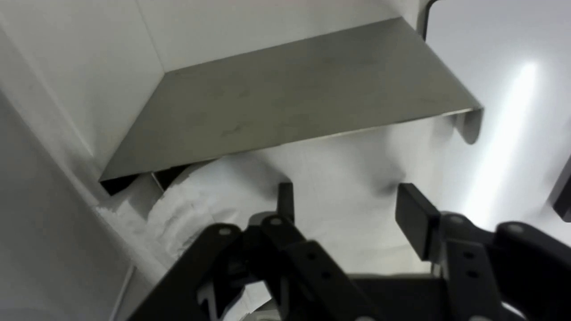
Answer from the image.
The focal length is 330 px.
Of the surface at (438, 72) and the surface at (320, 238), the one in front from the camera's view is the surface at (438, 72).
The surface at (156, 235) is at a depth of 6.1 inches.
Seen from the camera, of the surface at (323, 106) and the surface at (395, 44) the further one is the surface at (395, 44).
Of the surface at (465, 173) and the surface at (445, 27), the camera is farther from the surface at (465, 173).
Measured point to point, the surface at (320, 238) and the surface at (156, 235) are 3.6 inches apart.
